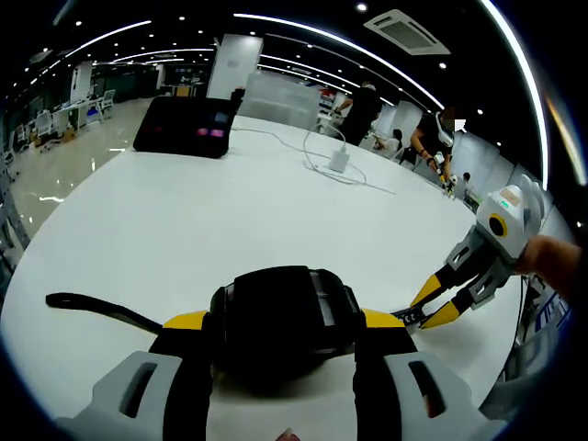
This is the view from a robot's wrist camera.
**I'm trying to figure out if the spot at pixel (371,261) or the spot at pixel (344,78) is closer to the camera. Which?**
That would be the spot at pixel (371,261).

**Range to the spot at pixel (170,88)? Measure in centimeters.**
It's roughly 364.2 cm from the lens.

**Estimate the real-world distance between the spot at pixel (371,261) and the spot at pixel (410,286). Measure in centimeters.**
Around 7.3 cm.

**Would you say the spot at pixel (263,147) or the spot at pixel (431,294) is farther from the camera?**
The spot at pixel (263,147) is further away.

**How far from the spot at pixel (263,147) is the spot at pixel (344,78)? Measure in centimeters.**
Approximately 636.4 cm.

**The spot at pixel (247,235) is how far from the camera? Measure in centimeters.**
The camera is 23.1 cm from the spot at pixel (247,235).

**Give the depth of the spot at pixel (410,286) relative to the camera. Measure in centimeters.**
I'd say 23.2 cm.

